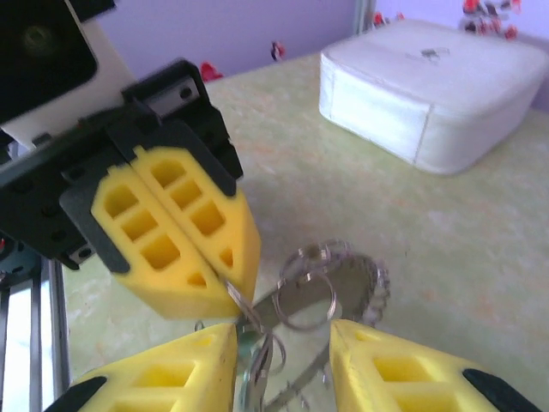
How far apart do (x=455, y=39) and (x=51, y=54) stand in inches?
21.94

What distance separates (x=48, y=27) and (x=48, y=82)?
0.062 ft

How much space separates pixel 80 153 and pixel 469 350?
1.037 ft

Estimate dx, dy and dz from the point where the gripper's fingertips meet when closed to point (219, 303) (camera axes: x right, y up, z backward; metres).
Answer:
(-0.020, 0.005, -0.014)

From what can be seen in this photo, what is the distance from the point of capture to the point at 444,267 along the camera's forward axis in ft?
1.102

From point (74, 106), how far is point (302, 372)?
246 mm

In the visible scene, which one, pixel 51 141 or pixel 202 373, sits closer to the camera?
pixel 202 373

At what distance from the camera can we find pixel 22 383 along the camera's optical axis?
284 millimetres

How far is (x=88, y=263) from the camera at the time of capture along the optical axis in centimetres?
36.4

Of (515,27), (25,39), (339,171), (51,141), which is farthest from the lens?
(515,27)

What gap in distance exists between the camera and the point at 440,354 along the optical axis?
0.232 ft

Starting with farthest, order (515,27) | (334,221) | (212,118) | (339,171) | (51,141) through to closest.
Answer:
(515,27) → (339,171) → (334,221) → (212,118) → (51,141)

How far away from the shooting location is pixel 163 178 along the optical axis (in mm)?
126

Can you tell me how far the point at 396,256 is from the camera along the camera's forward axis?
349mm

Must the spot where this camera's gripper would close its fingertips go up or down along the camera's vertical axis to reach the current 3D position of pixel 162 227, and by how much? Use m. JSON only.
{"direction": "up", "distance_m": 0.030}

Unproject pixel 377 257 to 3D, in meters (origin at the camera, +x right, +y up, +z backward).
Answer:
(0.106, -0.054, -0.349)

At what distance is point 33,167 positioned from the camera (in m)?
0.120

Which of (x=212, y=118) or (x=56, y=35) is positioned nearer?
(x=56, y=35)

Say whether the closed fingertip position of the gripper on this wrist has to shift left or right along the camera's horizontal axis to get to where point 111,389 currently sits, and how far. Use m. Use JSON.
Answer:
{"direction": "left", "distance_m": 0.032}

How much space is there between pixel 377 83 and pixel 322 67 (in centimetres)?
10.3

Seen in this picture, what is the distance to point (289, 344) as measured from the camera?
29.2 centimetres

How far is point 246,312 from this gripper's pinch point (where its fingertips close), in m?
0.019

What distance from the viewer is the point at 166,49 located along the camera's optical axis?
2.186 feet

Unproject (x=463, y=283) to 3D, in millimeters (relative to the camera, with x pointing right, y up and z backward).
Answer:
(182, -75, -323)

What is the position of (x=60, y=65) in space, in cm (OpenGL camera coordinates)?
(-7.1, 4.6, -10.8)

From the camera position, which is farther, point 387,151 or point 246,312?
point 387,151

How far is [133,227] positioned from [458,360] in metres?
0.102
